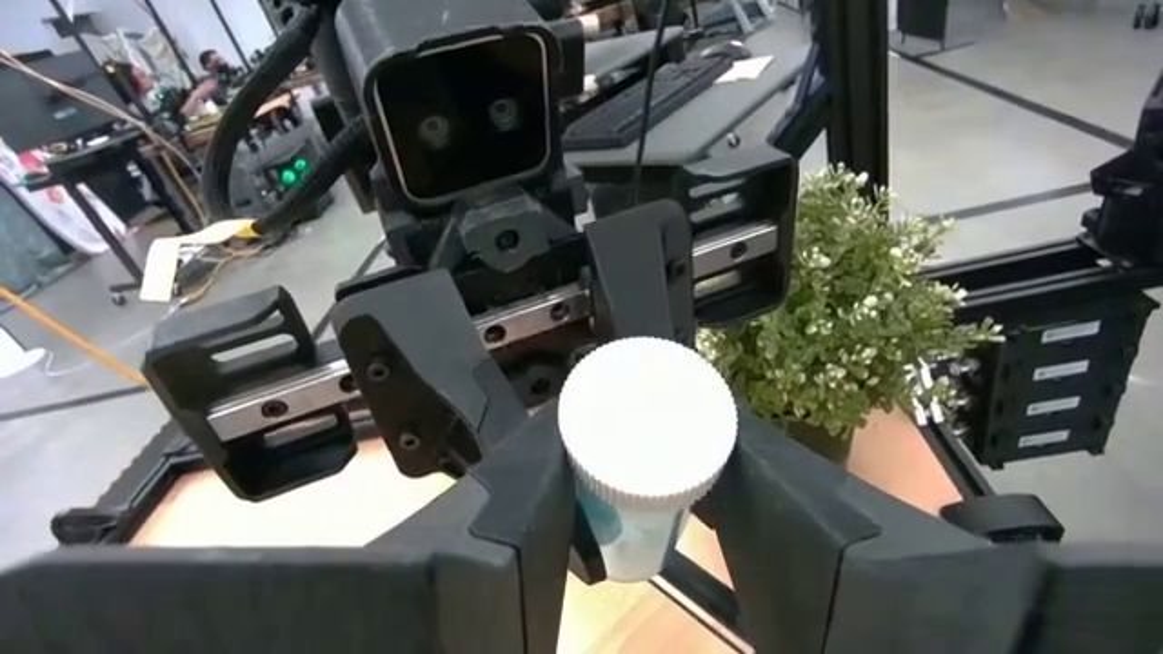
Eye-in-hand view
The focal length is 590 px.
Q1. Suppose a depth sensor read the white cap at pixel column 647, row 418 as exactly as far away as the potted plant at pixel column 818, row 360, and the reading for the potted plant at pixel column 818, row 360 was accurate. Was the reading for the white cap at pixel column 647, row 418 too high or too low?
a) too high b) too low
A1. a

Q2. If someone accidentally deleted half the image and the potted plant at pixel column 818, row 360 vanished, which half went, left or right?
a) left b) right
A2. b

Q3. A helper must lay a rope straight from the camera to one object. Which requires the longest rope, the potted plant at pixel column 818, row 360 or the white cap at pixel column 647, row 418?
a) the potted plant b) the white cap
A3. a

